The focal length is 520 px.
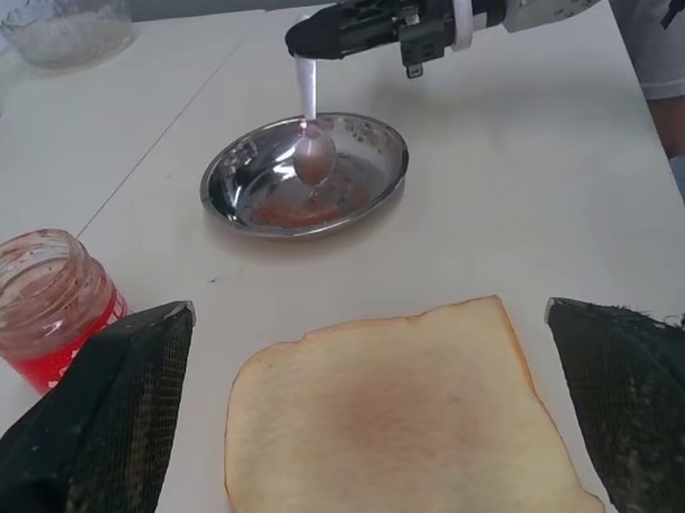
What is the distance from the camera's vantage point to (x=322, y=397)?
8.87 inches

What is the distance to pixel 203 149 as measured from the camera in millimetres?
427

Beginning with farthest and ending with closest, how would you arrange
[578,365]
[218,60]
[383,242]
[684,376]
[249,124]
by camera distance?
[218,60] → [249,124] → [383,242] → [578,365] → [684,376]

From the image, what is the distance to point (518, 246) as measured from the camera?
289 millimetres

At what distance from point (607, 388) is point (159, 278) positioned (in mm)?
282

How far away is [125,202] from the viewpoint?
1.268 feet

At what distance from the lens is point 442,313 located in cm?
25.0

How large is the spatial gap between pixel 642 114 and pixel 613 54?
0.328 ft

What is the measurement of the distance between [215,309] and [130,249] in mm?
95

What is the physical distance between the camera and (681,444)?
6.5 cm

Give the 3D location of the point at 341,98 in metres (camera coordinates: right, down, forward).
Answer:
(-0.002, -0.136, 0.451)

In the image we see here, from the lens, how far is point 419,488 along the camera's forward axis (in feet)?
0.628

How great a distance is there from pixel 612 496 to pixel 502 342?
0.156 m

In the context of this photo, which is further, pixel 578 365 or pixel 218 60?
pixel 218 60

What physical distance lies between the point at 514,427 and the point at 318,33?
26.2cm

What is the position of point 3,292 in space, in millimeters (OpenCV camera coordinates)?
(-142, 15, 210)

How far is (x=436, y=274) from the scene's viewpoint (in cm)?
28.4

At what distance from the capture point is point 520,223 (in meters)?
0.303

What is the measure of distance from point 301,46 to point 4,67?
0.566m

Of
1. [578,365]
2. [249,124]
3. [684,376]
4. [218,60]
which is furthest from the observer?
[218,60]

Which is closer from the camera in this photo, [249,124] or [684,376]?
[684,376]

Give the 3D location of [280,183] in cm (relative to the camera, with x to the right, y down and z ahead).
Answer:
(-4.4, -5.1, 36.8)

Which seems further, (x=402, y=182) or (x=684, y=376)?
(x=402, y=182)
